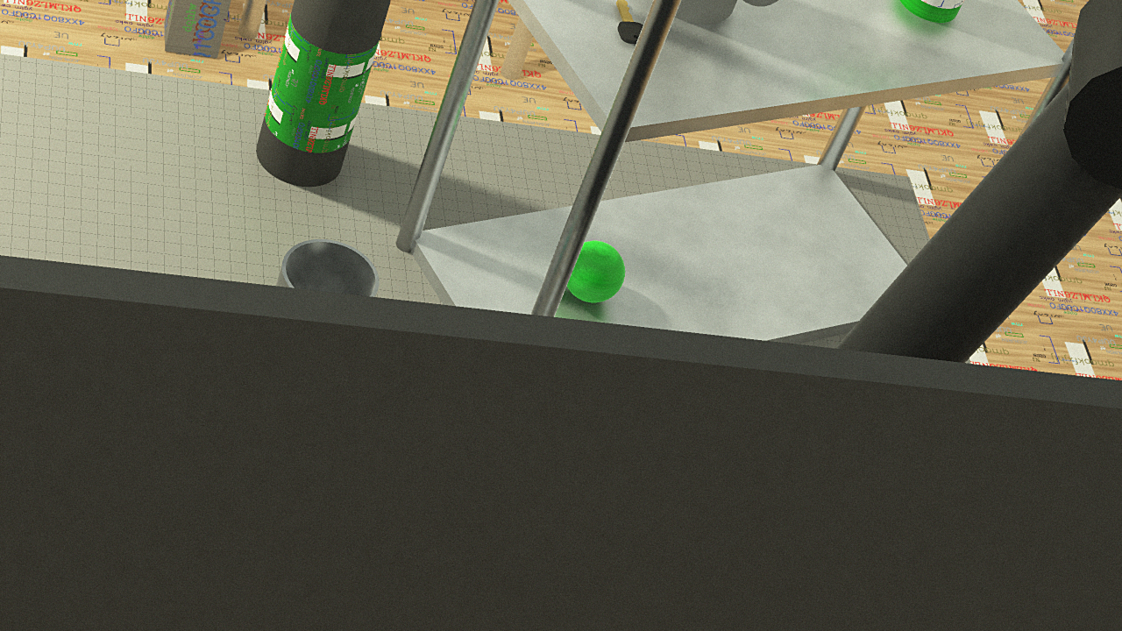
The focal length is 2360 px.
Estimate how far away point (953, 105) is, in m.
3.653
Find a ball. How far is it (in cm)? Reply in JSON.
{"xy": [597, 272], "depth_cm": 197.2}
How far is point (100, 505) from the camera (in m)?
1.142
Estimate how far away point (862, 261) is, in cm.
215.1
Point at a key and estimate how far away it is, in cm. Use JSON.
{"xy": [628, 24], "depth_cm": 180.0}
